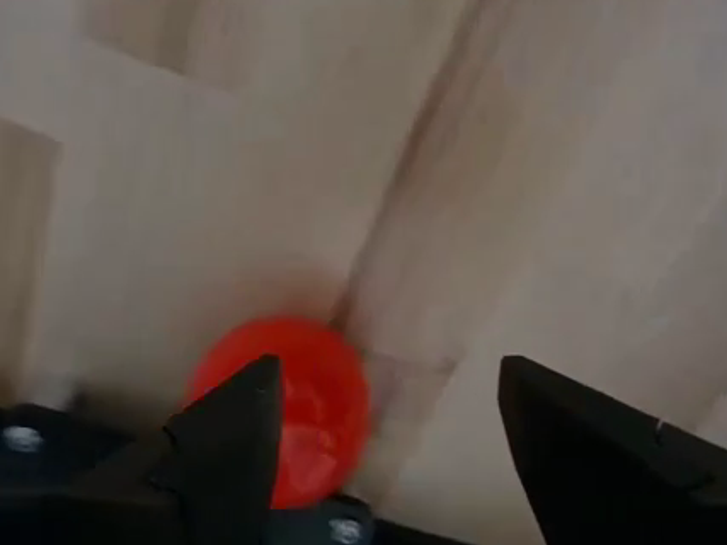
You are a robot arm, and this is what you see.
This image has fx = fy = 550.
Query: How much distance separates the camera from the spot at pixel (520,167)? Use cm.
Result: 17.4 centimetres.
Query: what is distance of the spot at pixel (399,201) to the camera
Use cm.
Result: 17.6 centimetres.
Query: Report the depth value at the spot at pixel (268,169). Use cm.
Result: 16.9 centimetres.
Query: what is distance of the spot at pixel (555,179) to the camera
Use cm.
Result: 17.6 centimetres.
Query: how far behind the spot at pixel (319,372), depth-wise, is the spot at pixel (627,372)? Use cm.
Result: 4.1 centimetres.
